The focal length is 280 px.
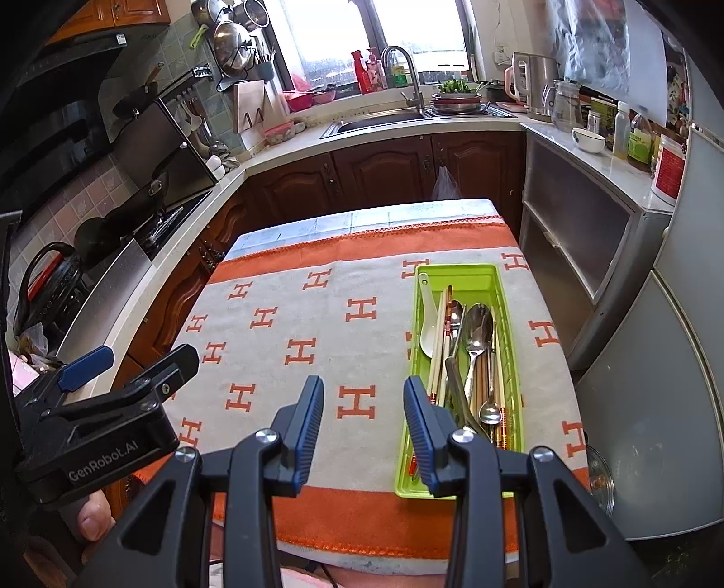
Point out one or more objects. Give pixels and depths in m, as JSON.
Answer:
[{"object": "green tray", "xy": [509, 362], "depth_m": 0.275}]

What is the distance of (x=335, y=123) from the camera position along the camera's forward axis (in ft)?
3.71

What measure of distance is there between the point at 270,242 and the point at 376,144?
555mm

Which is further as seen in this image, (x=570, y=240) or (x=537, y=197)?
(x=537, y=197)

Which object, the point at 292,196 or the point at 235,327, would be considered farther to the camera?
the point at 292,196

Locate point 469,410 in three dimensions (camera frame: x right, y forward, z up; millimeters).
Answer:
(111, 260, -103)

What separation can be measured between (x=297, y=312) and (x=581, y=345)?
0.82 m

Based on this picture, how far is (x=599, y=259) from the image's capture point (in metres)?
0.51

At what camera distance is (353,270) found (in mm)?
482

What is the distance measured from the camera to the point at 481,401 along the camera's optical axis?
0.28 meters

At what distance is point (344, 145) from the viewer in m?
0.86

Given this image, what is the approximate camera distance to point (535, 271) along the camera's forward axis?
0.96 meters

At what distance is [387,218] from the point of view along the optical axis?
584 mm

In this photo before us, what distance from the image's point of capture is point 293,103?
1.15m

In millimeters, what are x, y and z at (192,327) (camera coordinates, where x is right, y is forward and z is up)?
(-348, 490, -33)

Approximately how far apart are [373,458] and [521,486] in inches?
9.31

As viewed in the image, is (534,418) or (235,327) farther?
(235,327)

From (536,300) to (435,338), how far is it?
175 millimetres
